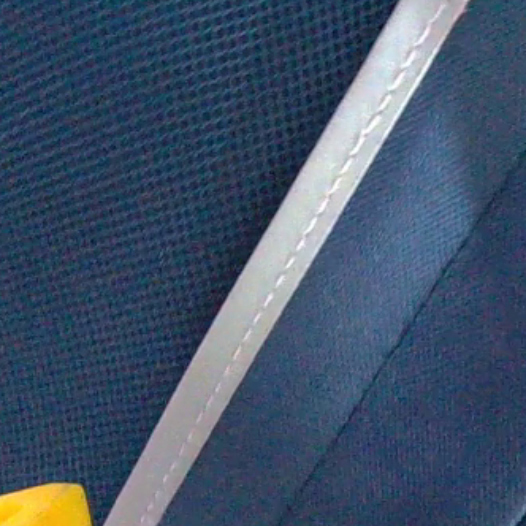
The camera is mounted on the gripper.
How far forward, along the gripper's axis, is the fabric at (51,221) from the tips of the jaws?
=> 0.03 m.
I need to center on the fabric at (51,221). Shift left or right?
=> Left.
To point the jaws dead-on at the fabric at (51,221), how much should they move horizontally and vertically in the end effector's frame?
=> 0.05 m left; 0.03 m up.
